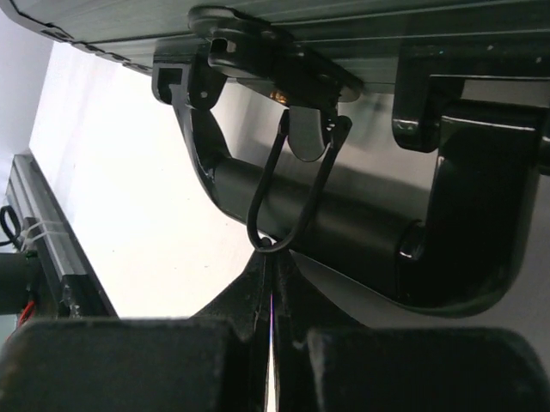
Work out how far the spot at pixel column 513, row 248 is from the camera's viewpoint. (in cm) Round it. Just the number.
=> 7
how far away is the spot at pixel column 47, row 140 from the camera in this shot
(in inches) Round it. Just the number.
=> 18
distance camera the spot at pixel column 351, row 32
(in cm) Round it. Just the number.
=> 8
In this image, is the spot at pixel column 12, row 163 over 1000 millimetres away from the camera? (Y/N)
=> N.
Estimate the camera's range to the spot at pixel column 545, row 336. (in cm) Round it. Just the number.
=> 9
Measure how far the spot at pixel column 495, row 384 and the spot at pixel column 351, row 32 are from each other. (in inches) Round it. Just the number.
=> 3
